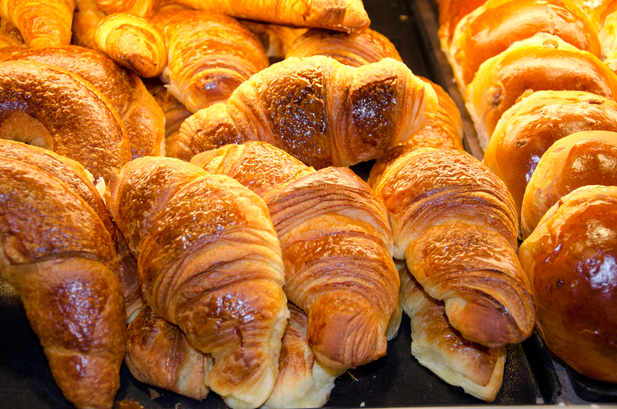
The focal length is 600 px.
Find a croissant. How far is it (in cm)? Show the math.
Position in the image: (316, 111)
Edge pixels: (180, 126), (436, 98)
Apparent span = √((436 - 180)² + (126 - 98)²) = 258 px
Actual span ≈ 14.5 cm
Distance from the camera = focal length × actual span / apparent span = 600 × 14.5 / 258 = 33.7 cm
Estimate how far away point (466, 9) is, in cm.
45.7
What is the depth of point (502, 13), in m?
0.421
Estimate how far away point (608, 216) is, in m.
0.279
